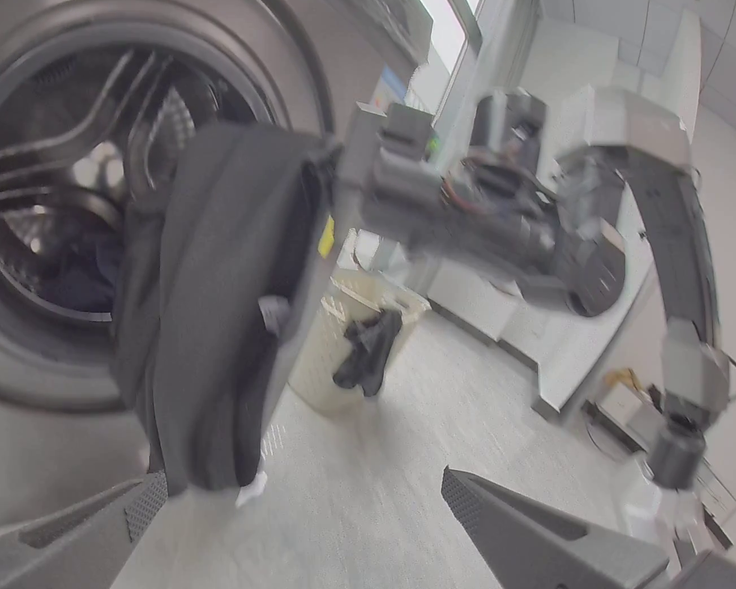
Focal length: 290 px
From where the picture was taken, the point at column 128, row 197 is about 0.376 m away.
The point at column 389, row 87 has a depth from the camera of 0.341 m.
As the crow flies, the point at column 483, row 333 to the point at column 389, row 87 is 2.325 m.
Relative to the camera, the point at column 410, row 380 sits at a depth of 1.196 m.
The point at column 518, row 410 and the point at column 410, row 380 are 0.771 m apart.
